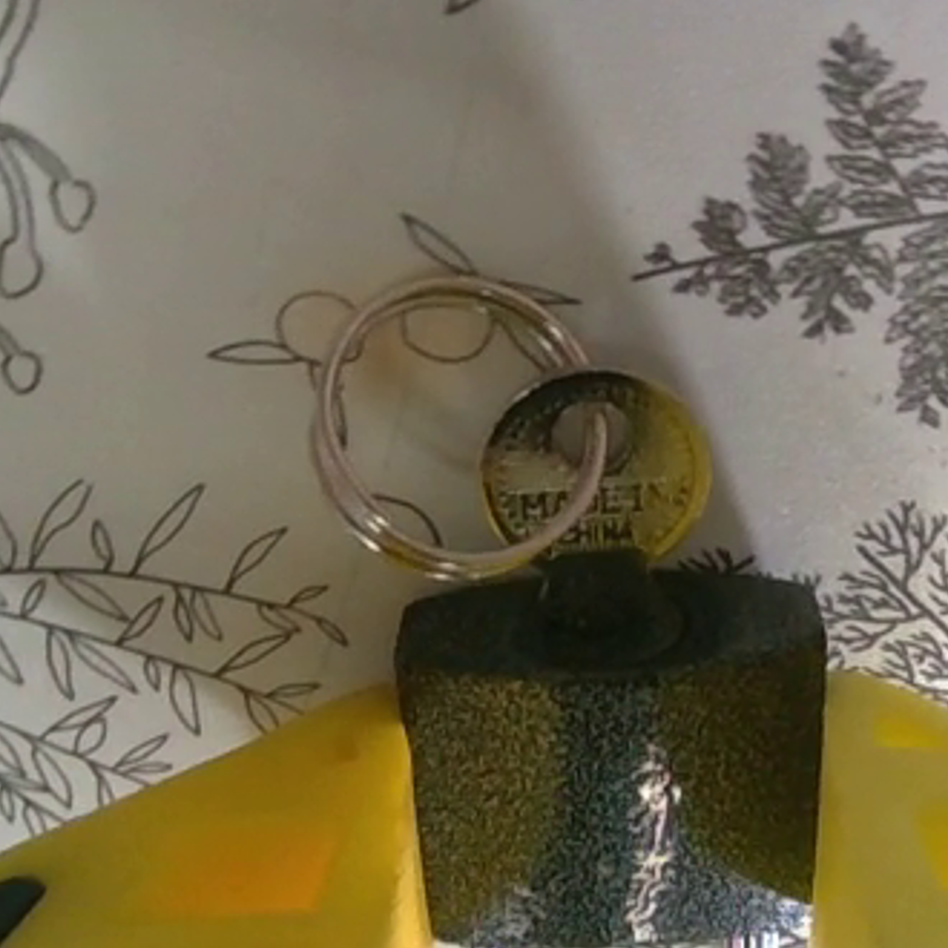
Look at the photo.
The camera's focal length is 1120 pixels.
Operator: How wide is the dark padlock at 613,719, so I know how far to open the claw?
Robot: 0.030 metres
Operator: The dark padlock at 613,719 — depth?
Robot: 0.080 metres
